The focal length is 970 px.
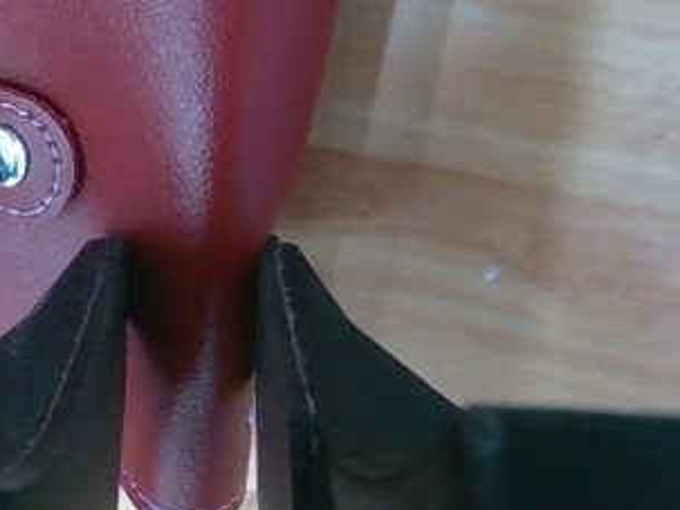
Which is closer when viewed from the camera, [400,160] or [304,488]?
[304,488]

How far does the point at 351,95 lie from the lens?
0.489 feet

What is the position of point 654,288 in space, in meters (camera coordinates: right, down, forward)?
(0.045, 0.004, 0.150)

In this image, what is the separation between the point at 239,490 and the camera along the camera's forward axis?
0.156 metres

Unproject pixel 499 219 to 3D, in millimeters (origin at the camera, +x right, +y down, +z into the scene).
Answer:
(23, -6, 151)

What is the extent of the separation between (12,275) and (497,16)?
84mm

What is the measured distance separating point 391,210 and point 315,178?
0.013m

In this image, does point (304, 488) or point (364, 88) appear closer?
point (304, 488)

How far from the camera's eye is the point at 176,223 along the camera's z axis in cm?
13.4

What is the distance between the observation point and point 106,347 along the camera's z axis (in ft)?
0.363

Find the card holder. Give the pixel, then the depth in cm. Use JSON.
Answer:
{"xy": [120, 28], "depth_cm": 12.7}

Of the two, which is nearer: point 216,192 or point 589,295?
point 216,192

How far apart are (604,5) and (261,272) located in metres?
0.060

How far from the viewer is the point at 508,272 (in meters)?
0.154

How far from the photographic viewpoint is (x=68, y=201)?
0.453 ft

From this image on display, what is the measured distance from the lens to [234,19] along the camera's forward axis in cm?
12.2

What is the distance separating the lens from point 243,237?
0.444 ft

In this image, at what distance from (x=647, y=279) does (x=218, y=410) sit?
6.5 cm
